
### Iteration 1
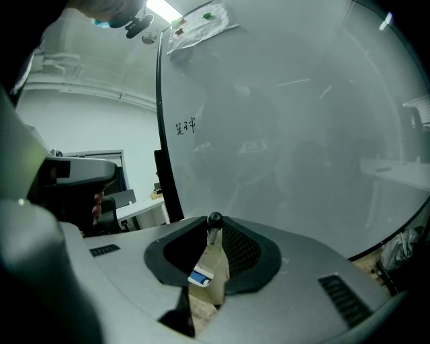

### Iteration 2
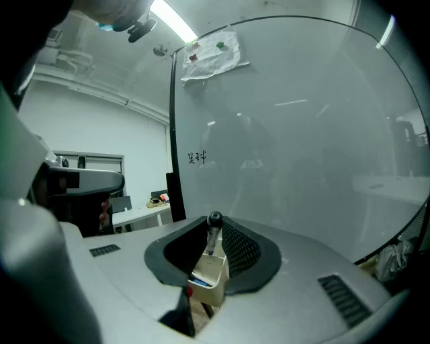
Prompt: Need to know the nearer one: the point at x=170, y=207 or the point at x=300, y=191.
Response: The point at x=300, y=191.

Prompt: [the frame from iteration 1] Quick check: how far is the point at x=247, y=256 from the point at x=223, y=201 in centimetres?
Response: 11 cm.

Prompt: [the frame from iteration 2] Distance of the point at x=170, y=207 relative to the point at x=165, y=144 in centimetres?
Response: 275 cm.

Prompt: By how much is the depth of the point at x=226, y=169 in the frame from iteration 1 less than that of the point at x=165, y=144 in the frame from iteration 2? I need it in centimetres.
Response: 241 cm.

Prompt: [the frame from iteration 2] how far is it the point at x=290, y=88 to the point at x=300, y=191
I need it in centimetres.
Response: 20 cm.

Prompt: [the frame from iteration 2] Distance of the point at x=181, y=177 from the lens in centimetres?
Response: 24 cm.

